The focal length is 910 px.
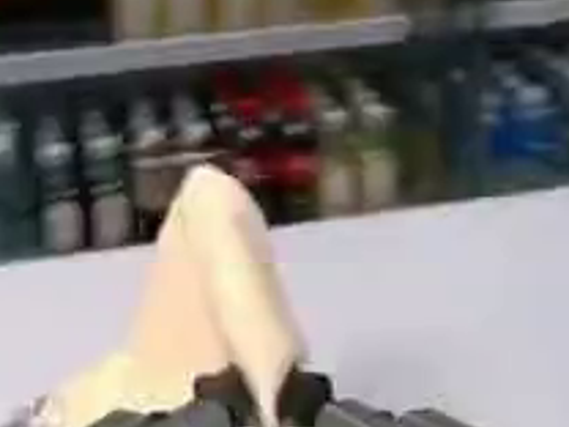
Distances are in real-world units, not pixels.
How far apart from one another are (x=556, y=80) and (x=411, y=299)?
3.540 ft

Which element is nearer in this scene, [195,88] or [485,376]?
[485,376]

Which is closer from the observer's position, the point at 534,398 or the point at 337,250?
the point at 534,398

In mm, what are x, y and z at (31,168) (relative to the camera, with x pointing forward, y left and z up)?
(1322, 380, 68)

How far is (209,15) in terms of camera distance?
1296mm

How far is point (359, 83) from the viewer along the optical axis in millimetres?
1516

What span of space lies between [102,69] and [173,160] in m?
0.18

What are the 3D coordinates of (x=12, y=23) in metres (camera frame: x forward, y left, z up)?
(1.243, 0.388, 0.271)

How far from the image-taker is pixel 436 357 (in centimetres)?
47.1

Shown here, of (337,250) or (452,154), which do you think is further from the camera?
(452,154)

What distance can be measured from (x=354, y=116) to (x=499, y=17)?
0.27 meters

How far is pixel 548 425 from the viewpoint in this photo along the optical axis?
42.4 cm

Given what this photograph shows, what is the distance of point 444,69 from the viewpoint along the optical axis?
4.394 ft

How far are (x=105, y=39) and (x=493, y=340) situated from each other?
916mm

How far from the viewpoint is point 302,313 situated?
0.51 meters

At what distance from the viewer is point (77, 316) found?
1.676ft

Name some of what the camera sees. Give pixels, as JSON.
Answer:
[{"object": "T-shirt", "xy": [220, 291]}]

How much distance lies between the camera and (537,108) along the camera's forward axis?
4.833ft
